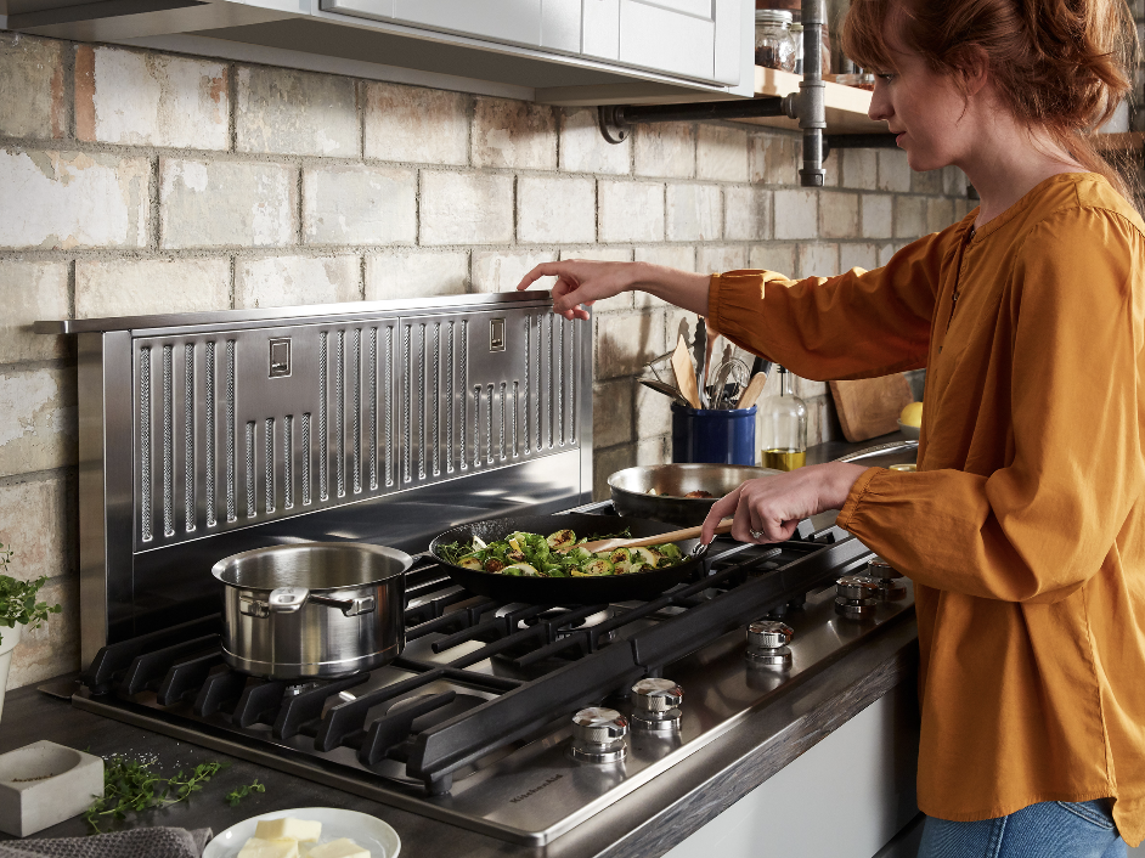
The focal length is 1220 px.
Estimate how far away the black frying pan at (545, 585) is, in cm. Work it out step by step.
Edges: (436, 557), (700, 557)
Real size ≈ 29.7 cm
Size in pixels = 700 − 436 = 264 px
Depth = focal length × real size / size in pixels = 1220 × 29.7 / 264 = 137.2 cm
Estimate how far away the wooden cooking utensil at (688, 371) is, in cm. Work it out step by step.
Edges: (680, 335), (697, 408)
Real size ≈ 14.2 cm
Size in pixels = √((697 − 680)² + (408 − 335)²) = 75 px
Depth = focal length × real size / size in pixels = 1220 × 14.2 / 75 = 231.0 cm
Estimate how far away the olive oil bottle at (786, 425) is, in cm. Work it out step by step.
Edges: (782, 367), (782, 470)
Real size ≈ 22.4 cm
Size in pixels = 470 − 367 = 103 px
Depth = focal length × real size / size in pixels = 1220 × 22.4 / 103 = 265.3 cm
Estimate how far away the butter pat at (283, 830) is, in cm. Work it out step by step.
Edges: (256, 826), (321, 831)
Real size ≈ 4.7 cm
Size in pixels = √((321 − 256)² + (831 − 826)²) = 65 px
Depth = focal length × real size / size in pixels = 1220 × 4.7 / 65 = 88.2 cm
